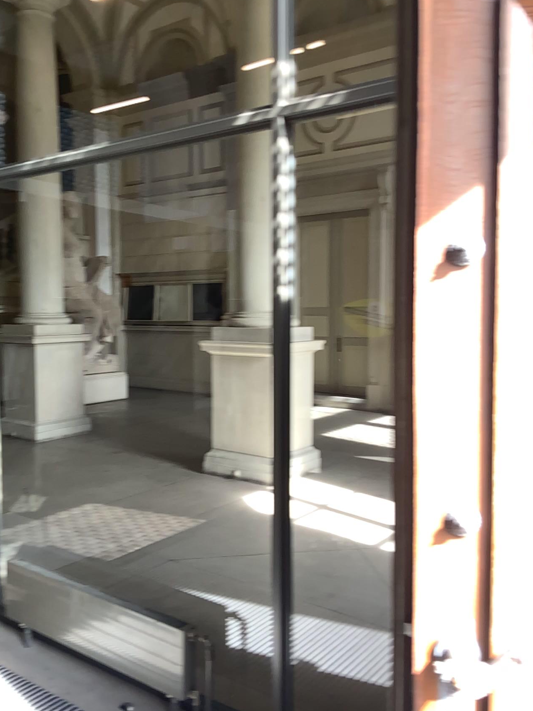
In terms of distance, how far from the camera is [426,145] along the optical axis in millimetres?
1265

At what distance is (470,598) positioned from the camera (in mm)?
1305

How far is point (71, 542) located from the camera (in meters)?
4.56

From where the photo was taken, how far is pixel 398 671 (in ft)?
4.49

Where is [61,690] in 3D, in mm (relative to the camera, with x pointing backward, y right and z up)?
(-2856, -870, -1419)

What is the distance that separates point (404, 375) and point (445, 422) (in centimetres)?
12

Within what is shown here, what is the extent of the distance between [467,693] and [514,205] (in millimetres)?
900

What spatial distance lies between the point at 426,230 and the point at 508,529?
1.94 feet

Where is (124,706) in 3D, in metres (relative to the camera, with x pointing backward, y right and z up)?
(-2.75, -0.58, -1.43)

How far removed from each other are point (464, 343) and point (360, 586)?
3034 mm

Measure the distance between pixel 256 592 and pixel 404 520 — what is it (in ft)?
8.92

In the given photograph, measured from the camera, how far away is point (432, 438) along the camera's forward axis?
4.28 ft

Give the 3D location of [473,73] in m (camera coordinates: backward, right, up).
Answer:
(-1.23, 0.38, 0.52)

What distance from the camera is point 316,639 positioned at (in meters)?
3.28

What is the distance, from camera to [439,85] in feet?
4.11

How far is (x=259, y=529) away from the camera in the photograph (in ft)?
15.9

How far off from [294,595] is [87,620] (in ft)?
4.30

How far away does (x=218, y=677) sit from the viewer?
300cm
